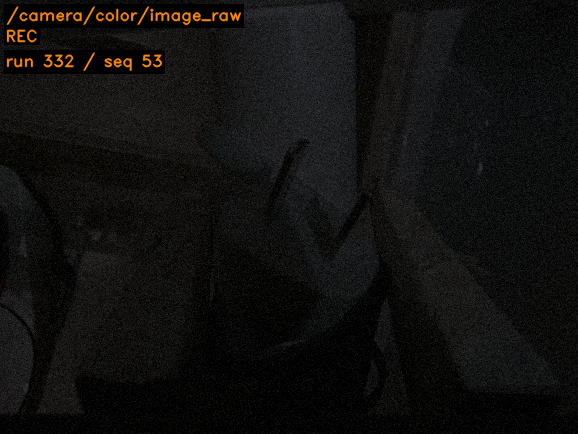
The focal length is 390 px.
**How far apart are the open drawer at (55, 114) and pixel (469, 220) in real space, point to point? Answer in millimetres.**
~1218mm

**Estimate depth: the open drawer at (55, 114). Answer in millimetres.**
~748mm

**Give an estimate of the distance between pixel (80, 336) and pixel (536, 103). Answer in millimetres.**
~1444mm

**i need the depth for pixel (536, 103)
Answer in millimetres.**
~1156mm

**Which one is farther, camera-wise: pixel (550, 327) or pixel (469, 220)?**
pixel (469, 220)

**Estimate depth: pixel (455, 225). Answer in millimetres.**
~1304mm

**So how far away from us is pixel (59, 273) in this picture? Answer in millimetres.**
~832mm

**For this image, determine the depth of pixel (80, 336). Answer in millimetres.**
~1035mm

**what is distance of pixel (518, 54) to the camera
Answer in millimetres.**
~1070mm

